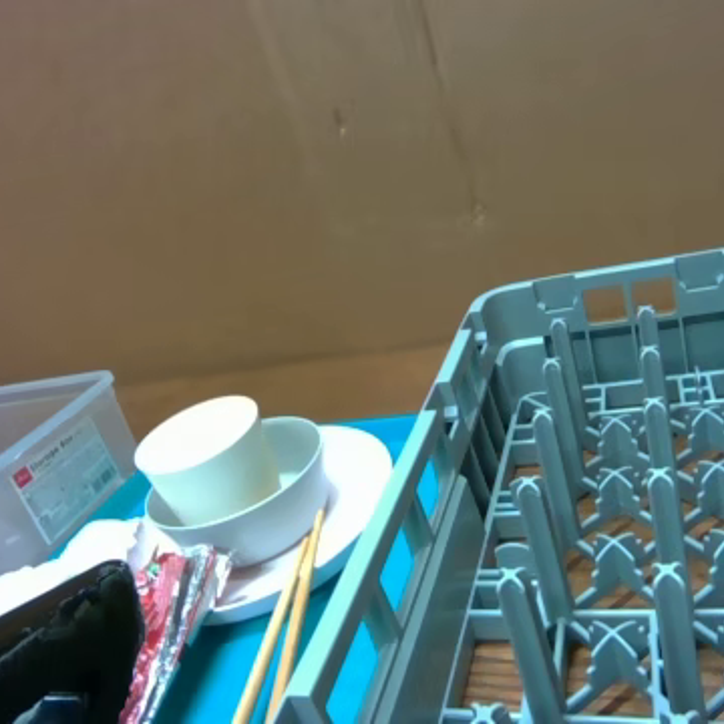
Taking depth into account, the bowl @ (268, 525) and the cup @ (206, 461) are 0.06 meters apart.
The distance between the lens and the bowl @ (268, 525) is 0.39 meters.
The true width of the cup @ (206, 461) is 0.07 meters.
